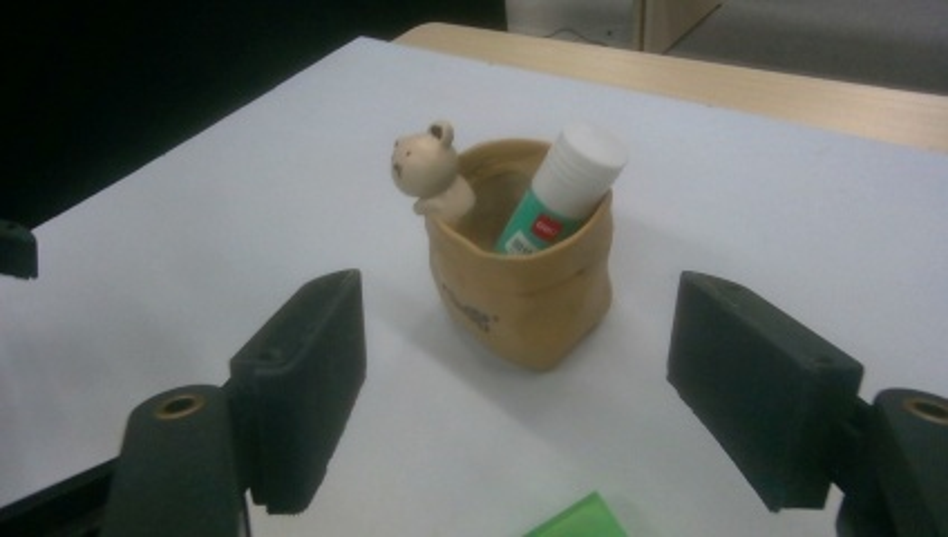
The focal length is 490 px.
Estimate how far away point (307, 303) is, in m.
0.085
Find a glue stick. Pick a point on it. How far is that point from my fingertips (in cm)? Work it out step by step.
Where the fingertips would meet: pixel (511, 306), depth ≈ 11.2 cm
Glue stick: pixel (584, 162), depth ≈ 16.2 cm
Forward = object depth - fingertip depth = 16.2 - 11.2 = 5.0 cm
Right of the fingertips ≈ 2.9 cm
Down from the fingertips ≈ -4.4 cm
Distance = √(forward² + right² + down²) = √(5.0² + 2.9² + (-4.4)²) = 7.3 cm
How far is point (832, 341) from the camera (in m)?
0.206
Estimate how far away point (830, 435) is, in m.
0.068
